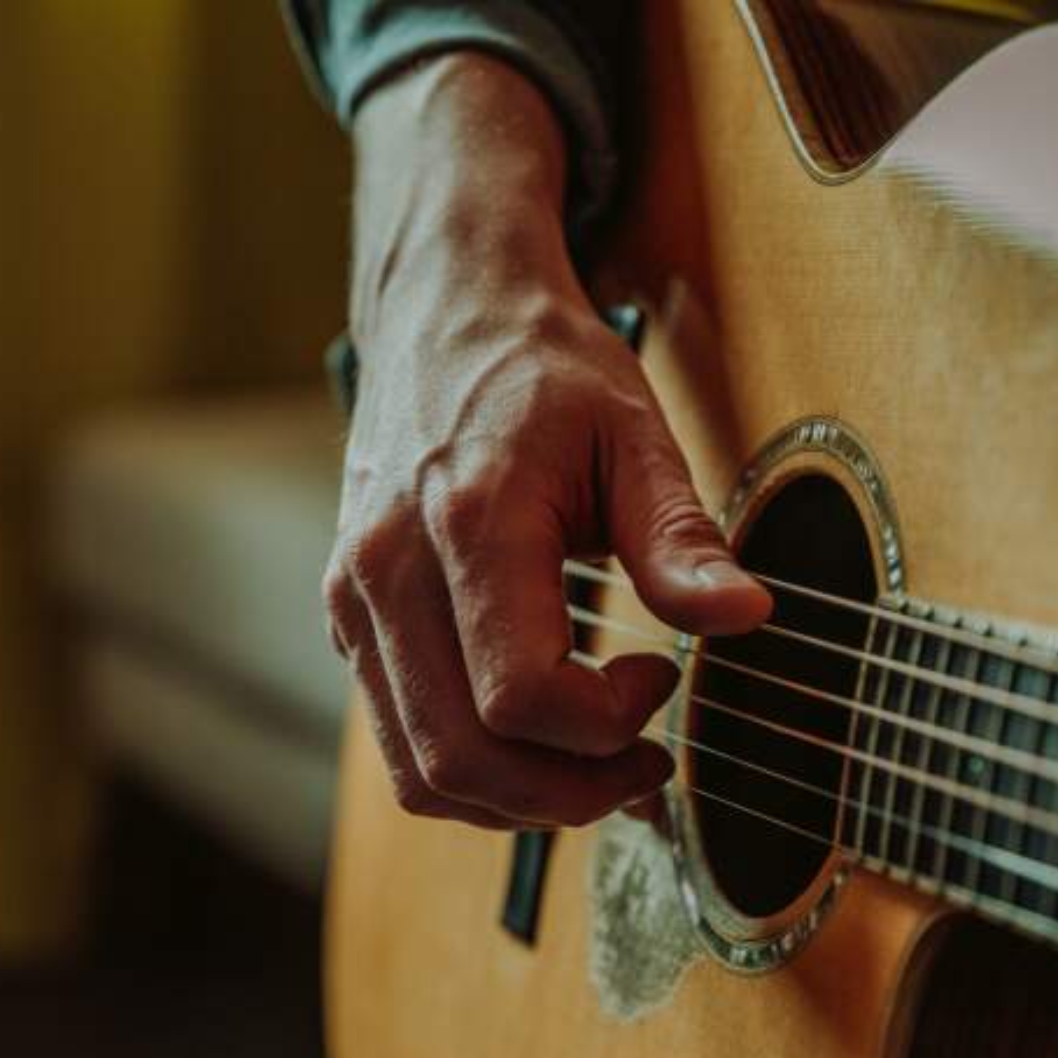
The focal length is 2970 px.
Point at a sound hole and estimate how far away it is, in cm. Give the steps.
Pixel: (777, 714)
Edge pixels: (744, 914), (823, 476)
Size in the image = √((823 - 744)² + (914 - 476)²) = 445 px
Actual size ≈ 9.8 cm
Depth = focal length · actual size / size in the image = 2970 · 9.8 / 445 = 65.4 cm
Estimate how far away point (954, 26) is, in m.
0.75
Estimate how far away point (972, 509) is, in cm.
59.4
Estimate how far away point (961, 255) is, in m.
0.61
